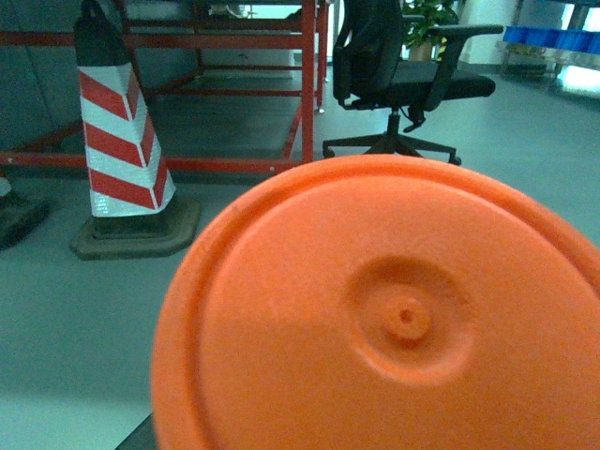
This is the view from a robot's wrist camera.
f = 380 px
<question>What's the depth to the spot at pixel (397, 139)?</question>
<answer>I'd estimate 160.7 cm.</answer>
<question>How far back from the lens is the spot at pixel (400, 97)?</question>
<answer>Estimated at 133.4 cm.</answer>
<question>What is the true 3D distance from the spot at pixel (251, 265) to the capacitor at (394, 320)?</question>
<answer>Best guess: 3.0 cm.</answer>
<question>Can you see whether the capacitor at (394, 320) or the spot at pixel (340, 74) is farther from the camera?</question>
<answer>My answer is the spot at pixel (340, 74).</answer>
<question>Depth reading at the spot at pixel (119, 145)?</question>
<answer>The camera is 106.3 cm from the spot at pixel (119, 145).</answer>
